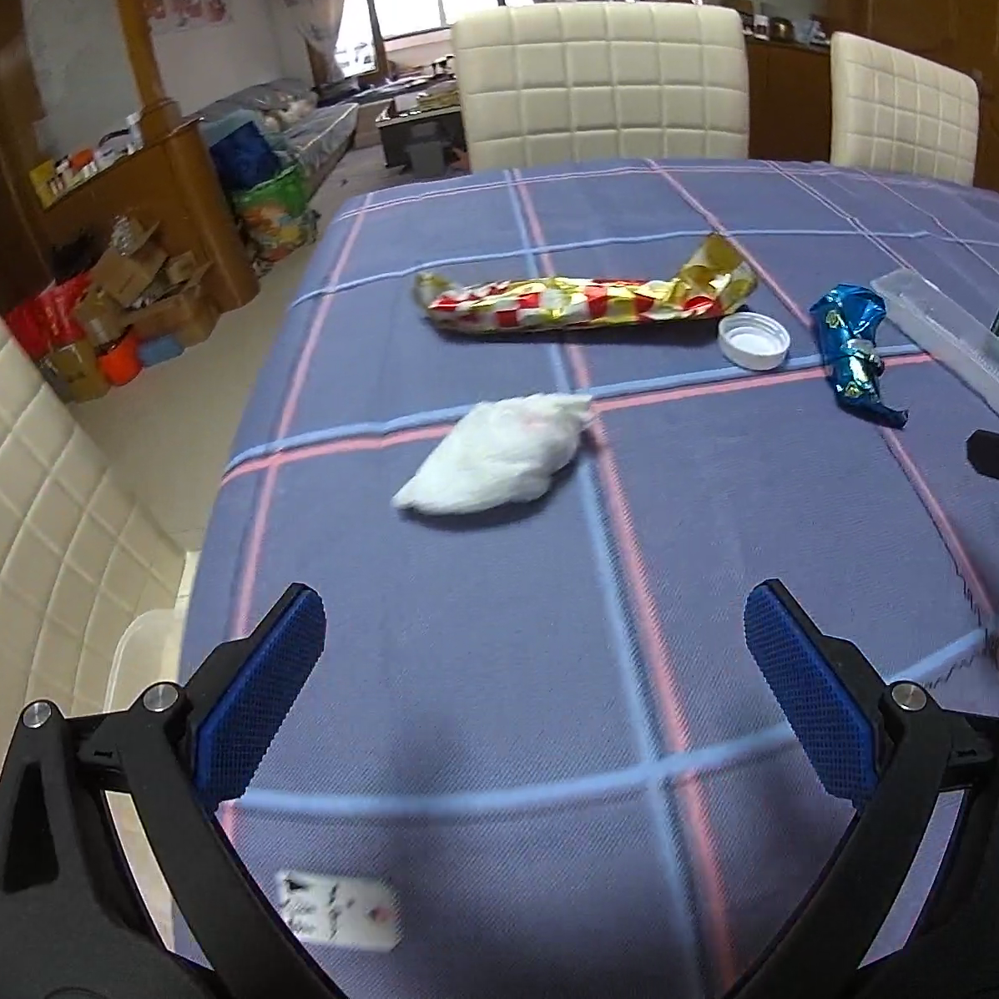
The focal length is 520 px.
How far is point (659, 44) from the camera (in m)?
0.504
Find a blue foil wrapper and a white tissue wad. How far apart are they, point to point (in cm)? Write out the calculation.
Blue foil wrapper: pixel (849, 315), depth ≈ 22.9 cm
White tissue wad: pixel (505, 451), depth ≈ 19.7 cm
Offset in the image plane ≈ 19.1 cm
Depth offset = 22.9 - 19.7 = 3.2 cm
Total distance = sqrt(offset in the image plane^2 + depth offset^2) = sqrt(19.1^2 + 3.2^2) = 19.4 cm
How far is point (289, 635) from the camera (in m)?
0.090
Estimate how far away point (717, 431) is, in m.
0.227
